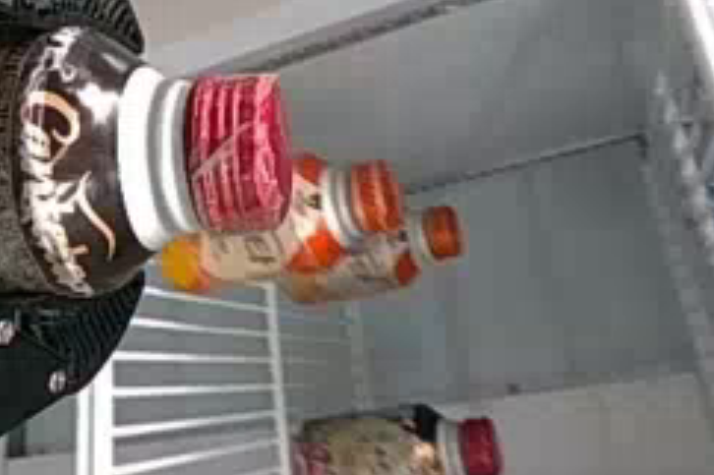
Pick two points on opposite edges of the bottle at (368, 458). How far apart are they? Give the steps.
True size ≈ 13.0 cm
Edge pixels: (293, 458), (500, 458)
Size in the image = 500 - 293 = 207 px
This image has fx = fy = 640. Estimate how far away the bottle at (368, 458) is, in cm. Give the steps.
Distance from the camera = focal length * true size / size in the image = 640 * 13.0 / 207 = 40.2 cm
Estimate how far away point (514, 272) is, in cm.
56.2
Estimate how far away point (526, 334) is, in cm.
54.7
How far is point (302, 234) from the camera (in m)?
0.314
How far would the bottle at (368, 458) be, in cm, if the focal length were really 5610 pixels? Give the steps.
Distance from the camera = focal length * true size / size in the image = 5610 * 13.0 / 207 = 352.3 cm
